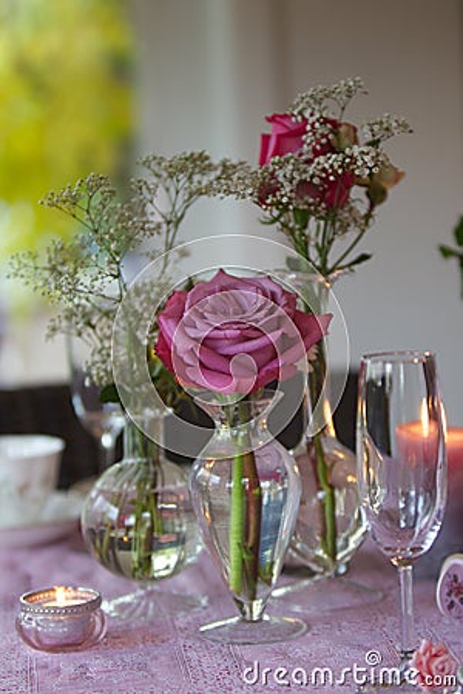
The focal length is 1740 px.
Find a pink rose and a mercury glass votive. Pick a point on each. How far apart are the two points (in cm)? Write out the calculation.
Pink rose: pixel (235, 333), depth ≈ 104.6 cm
Mercury glass votive: pixel (60, 619), depth ≈ 107.9 cm
Gap in the image plane ≈ 20.7 cm
Depth gap = 107.9 - 104.6 = 3.3 cm
Distance = √(gap in the image plane² + depth gap²) = √(20.7² + 3.3²) = 21.0 cm
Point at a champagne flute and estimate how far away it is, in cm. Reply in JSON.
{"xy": [400, 469], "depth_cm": 102.5}
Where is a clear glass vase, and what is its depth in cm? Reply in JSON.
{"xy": [323, 460], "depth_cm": 121.0}
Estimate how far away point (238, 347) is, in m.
1.046
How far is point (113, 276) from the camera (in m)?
1.148
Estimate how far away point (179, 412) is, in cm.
117.7
